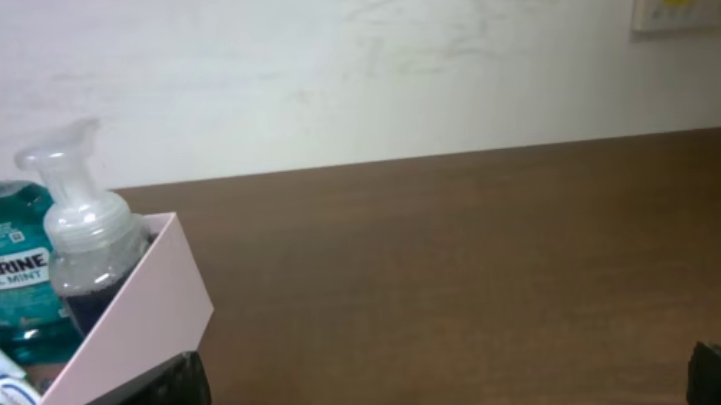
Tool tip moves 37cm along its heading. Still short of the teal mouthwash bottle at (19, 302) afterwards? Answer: No
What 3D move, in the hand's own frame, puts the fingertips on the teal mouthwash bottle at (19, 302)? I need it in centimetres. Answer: Left by 27.3cm, then down by 11.3cm, then forward by 17.7cm
